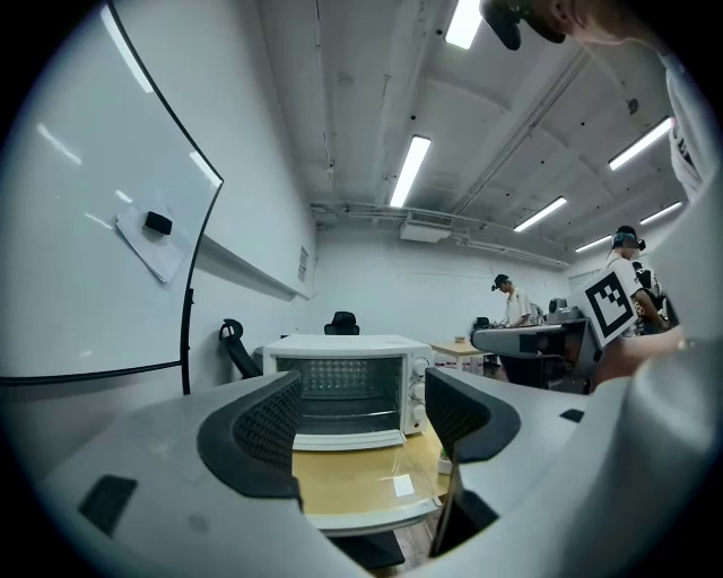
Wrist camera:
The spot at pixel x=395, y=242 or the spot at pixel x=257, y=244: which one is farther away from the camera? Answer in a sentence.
Between the spot at pixel x=395, y=242 and the spot at pixel x=257, y=244, the more distant from the lens is the spot at pixel x=395, y=242.
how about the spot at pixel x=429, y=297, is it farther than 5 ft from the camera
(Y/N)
Y
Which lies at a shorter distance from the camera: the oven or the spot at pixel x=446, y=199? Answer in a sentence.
Of the oven and the spot at pixel x=446, y=199, the camera is closer to the oven.
